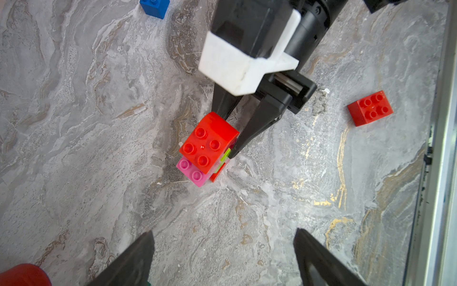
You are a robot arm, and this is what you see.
> if the hand moves 40 mm straight ahead, does it still fall short of the red curved brick at (208, 142)
True or false?
true
> Please state the horizontal and vertical adjustment that aligns the gripper's axis with the red curved brick at (208, 142).
15 mm to the left and 22 mm up
